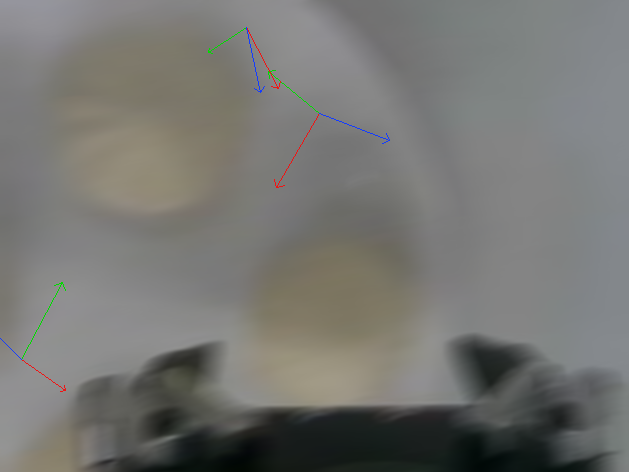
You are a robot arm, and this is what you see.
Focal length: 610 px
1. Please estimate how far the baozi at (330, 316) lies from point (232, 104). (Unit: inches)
4.5 in
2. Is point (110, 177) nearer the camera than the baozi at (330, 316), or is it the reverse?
Point (110, 177)
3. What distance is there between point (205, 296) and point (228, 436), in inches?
5.5 in
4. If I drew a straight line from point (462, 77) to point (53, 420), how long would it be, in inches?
10.7 in
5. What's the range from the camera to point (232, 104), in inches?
11.1 in
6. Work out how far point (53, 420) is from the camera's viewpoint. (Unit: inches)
10.5 in
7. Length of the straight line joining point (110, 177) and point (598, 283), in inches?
11.9 in
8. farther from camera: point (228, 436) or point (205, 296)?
Point (205, 296)
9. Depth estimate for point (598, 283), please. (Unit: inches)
15.2 in
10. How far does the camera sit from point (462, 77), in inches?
13.4 in
